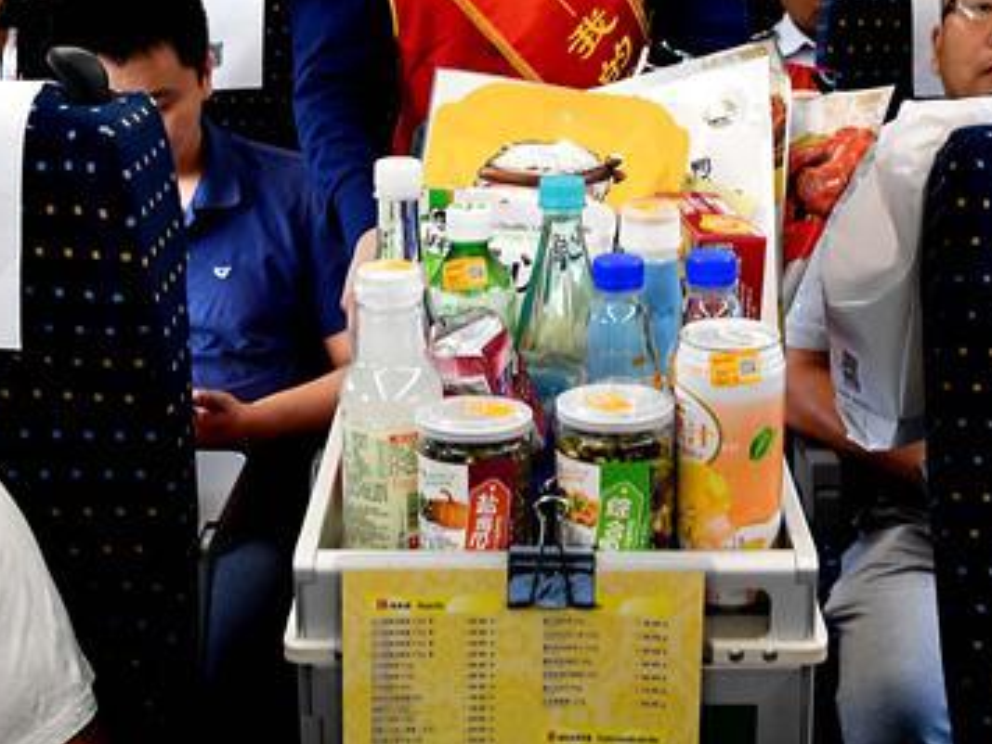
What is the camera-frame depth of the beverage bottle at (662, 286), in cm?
169.3
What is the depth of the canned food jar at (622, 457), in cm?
150.5
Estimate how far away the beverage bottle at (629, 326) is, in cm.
166.0
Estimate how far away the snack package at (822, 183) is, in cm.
248.4
